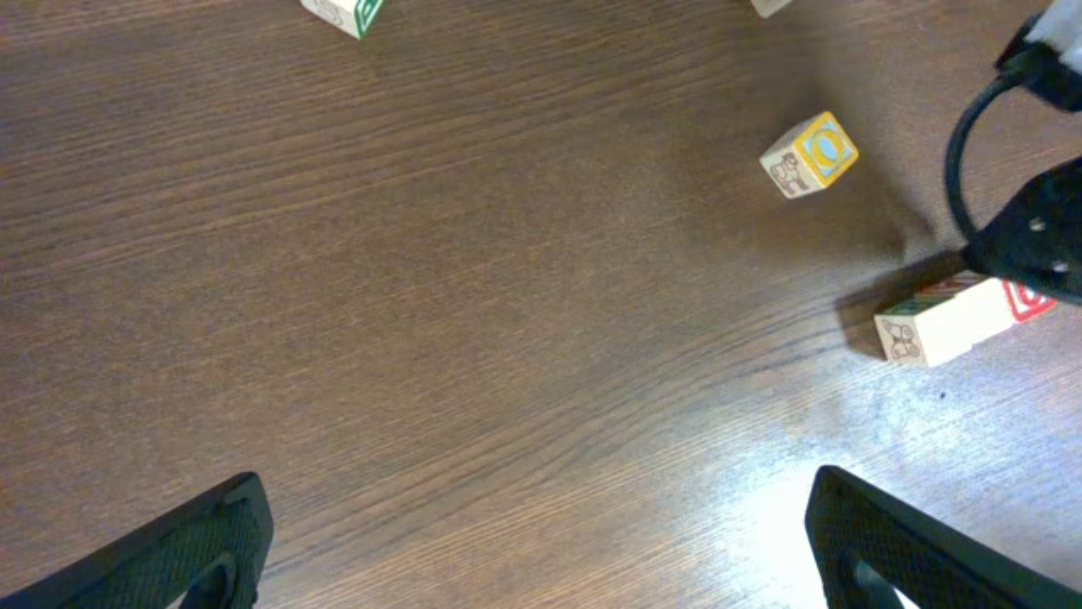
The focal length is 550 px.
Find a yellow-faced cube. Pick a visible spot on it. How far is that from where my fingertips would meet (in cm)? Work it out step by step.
Where the fingertips would meet: pixel (537, 499), depth ≈ 9.5 cm
Yellow-faced cube: pixel (808, 158), depth ≈ 28.5 cm
Forward = object depth − fingertip depth = 28.5 − 9.5 = 19.0 cm
Right of the fingertips ≈ 14.0 cm
Down from the fingertips ≈ -11.1 cm
Distance = √(forward² + right² + down²) = √(19.0² + 14.0² + (-11.1)²) = 26.1 cm
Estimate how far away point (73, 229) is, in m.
0.248
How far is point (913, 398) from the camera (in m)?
0.331
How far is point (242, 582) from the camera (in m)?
0.087
